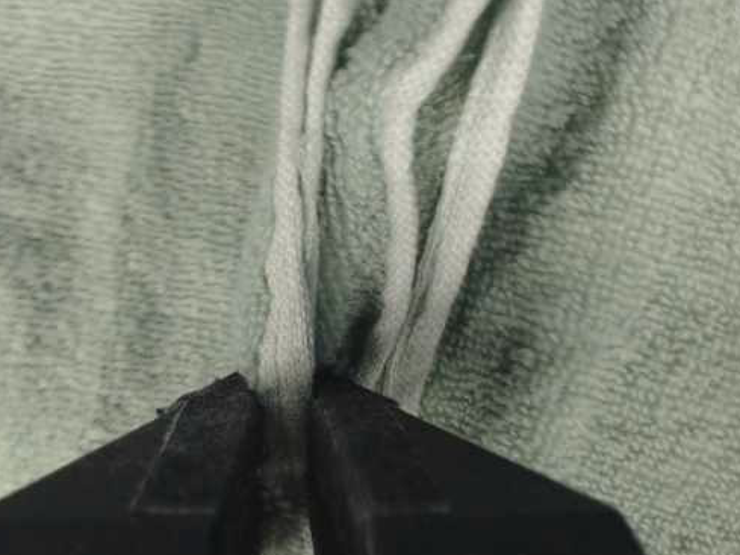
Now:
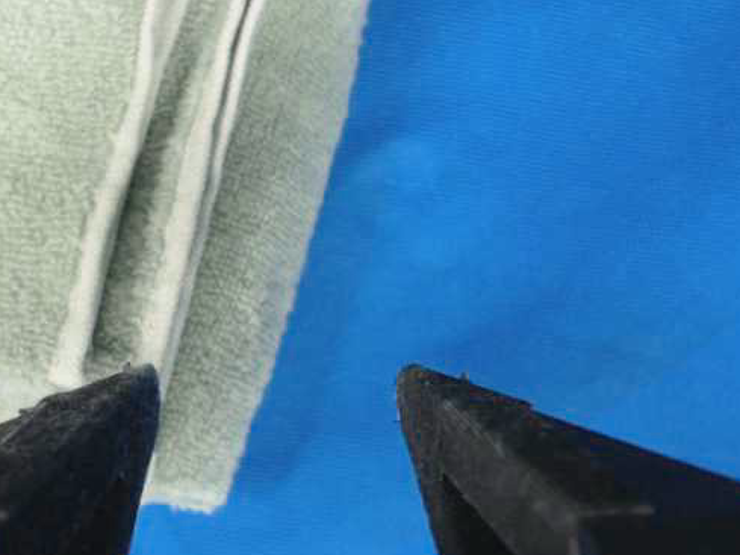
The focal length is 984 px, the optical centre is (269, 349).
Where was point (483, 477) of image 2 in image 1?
on the gripper
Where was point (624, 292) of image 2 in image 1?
out of view
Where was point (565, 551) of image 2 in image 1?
on the gripper
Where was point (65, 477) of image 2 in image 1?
on the gripper
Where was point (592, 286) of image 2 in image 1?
out of view
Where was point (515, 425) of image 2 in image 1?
on the gripper
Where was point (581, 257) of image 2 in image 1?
out of view
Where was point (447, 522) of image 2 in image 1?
on the gripper
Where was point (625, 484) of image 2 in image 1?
on the gripper
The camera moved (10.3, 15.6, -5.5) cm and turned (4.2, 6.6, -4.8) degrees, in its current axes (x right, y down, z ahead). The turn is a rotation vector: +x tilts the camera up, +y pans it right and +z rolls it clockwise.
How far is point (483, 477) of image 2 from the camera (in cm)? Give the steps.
Match in image 1: it moves with the camera, so can't triangulate
Estimated depth ≈ 11.5 cm
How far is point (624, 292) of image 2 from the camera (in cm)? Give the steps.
Match in image 1: out of view, so can't triangulate
Estimated depth ≈ 26.8 cm
